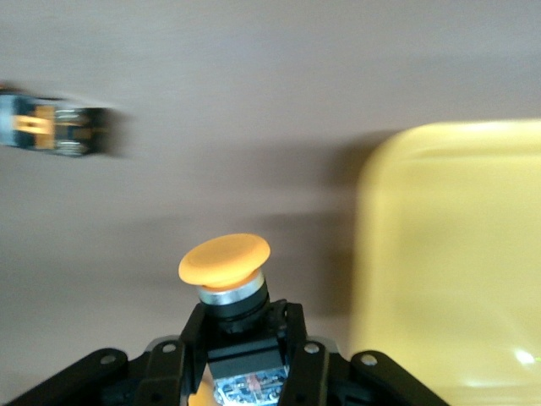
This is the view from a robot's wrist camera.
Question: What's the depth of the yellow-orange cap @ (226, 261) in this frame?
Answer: It's 0.138m away.

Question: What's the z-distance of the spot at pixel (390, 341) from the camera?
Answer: That's 0.255m.

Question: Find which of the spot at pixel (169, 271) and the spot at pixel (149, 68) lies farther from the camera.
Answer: The spot at pixel (169, 271), I'd say.

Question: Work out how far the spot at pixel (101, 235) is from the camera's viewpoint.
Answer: It's 0.229m away.

